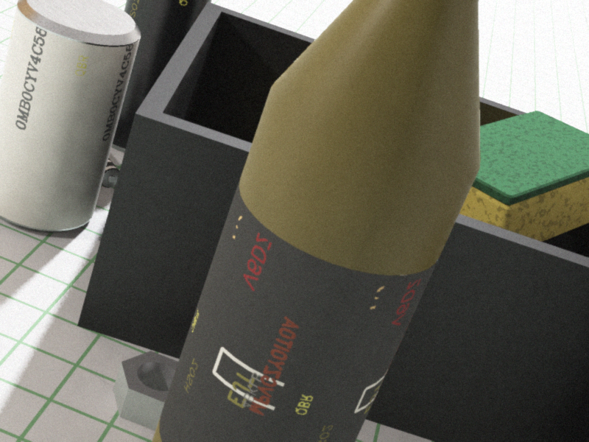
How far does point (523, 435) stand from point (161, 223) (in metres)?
0.211

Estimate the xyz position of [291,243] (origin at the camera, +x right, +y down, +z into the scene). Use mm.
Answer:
(-1, 7, 330)

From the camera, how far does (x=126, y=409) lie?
45.7 centimetres

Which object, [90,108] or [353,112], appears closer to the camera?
[353,112]

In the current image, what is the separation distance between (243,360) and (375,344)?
46 mm

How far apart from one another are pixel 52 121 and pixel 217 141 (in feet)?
0.396

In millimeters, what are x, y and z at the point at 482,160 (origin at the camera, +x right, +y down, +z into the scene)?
(101, -33, 545)

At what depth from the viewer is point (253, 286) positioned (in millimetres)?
343

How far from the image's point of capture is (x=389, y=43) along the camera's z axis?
0.311 meters

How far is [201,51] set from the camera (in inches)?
22.44

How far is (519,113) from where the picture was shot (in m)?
0.638

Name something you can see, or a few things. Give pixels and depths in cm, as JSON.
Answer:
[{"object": "nut", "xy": [140, 396], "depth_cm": 45.2}]

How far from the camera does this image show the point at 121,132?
0.677 metres

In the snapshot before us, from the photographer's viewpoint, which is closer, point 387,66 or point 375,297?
point 387,66

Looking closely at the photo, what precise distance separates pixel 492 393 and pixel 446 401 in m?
0.023

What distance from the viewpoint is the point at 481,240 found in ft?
1.529

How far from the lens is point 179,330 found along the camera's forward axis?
0.503m

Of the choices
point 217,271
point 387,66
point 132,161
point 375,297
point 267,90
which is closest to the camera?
point 387,66
